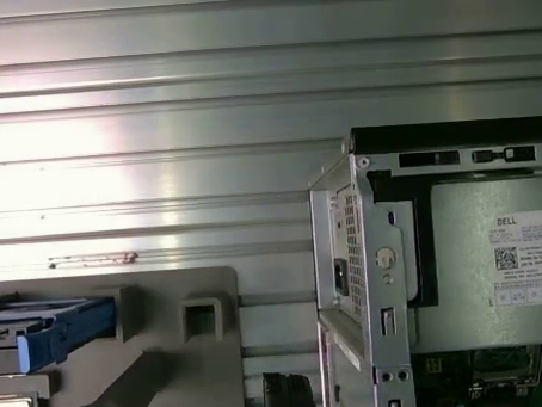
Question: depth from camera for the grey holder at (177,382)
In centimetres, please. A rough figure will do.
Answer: From the lens, the grey holder at (177,382) is about 36 cm away.

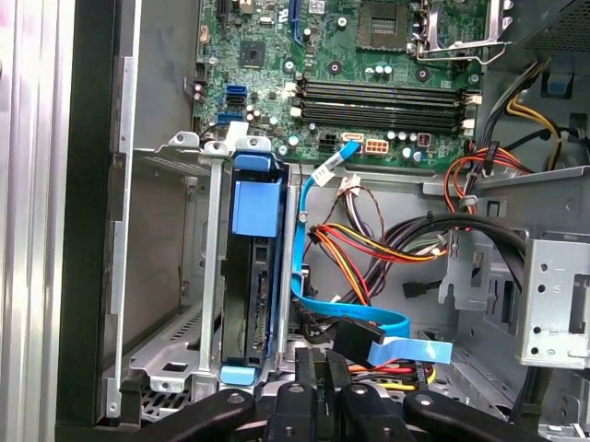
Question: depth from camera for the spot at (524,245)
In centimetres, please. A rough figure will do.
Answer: From the lens, the spot at (524,245) is about 22 cm away.

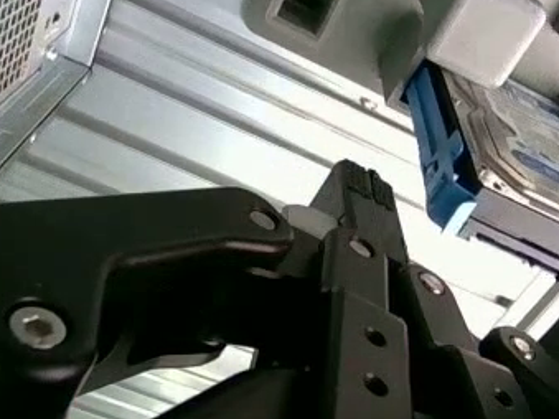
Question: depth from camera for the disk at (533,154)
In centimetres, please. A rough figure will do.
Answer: From the lens, the disk at (533,154) is about 25 cm away.

